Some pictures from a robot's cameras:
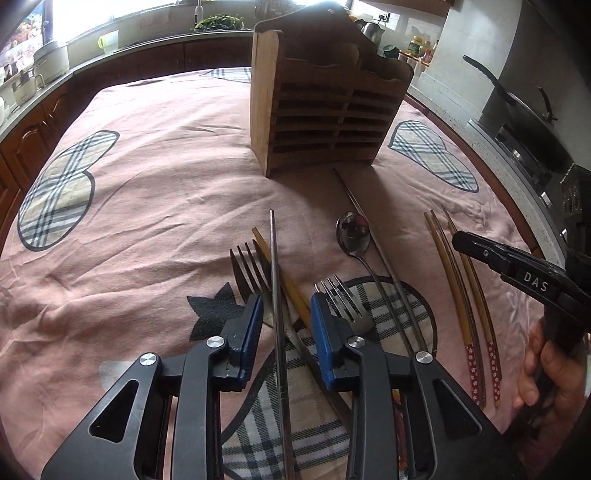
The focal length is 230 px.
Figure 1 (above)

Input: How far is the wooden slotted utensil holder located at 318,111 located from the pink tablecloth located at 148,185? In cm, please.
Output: 17.2
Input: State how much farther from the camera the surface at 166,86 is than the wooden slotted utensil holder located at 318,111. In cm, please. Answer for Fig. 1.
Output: 17.3
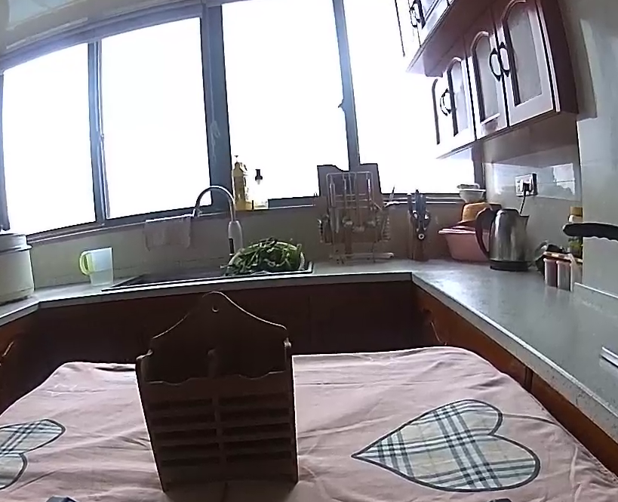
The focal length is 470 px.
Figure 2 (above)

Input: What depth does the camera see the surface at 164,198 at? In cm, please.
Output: 237.5
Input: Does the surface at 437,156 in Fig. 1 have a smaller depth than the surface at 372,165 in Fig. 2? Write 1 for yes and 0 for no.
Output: 1
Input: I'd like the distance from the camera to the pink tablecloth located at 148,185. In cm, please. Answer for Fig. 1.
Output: 18.8
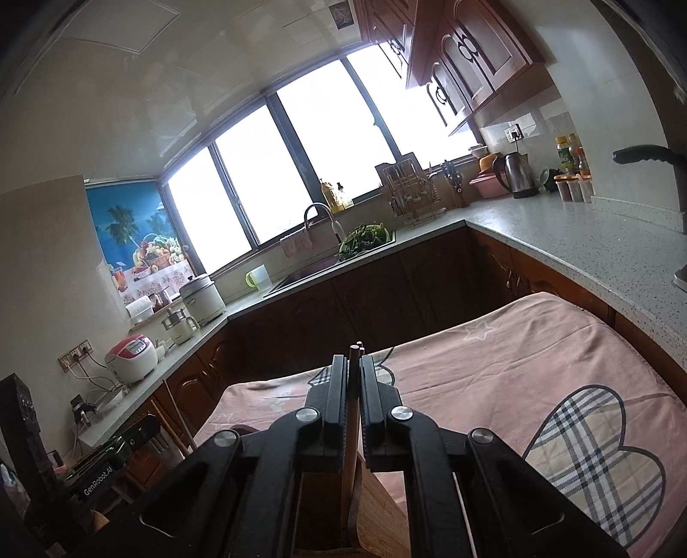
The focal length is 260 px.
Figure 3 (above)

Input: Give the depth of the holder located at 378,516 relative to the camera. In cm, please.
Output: 13.2
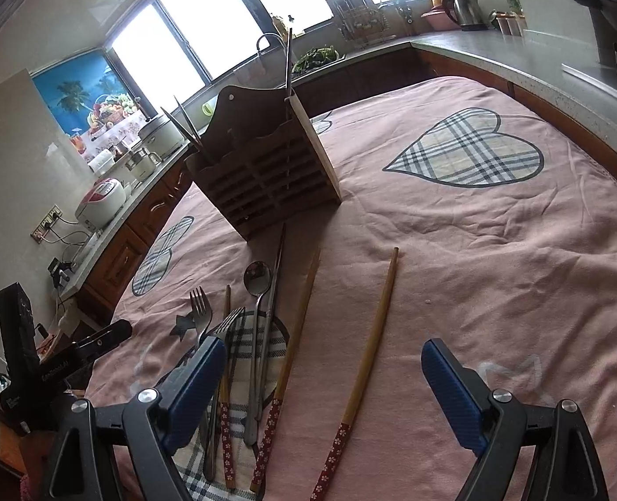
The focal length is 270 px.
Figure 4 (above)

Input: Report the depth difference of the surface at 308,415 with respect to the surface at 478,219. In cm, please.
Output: -3.5
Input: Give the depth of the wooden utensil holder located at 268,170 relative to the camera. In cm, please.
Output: 29.7
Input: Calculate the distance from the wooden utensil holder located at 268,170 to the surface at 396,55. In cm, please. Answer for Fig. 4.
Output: 122.8
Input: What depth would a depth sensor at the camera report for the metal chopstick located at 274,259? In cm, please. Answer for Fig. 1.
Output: 16.6
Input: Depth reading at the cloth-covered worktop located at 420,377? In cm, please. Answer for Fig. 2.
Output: 69.1
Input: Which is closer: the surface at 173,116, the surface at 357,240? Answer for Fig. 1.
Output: surface at 357,240
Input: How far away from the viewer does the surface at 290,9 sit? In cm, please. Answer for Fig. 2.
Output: 231.0
